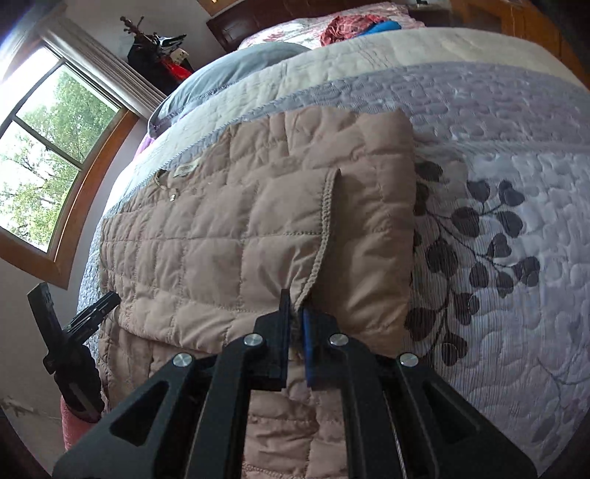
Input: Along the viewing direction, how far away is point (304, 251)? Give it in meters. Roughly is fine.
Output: 0.13
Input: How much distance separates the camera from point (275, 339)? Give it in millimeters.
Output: 84
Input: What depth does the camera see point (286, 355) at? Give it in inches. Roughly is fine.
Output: 3
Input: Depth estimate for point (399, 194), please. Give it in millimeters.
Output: 119
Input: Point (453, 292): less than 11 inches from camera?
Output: Yes.
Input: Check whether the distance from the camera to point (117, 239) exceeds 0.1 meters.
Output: Yes.
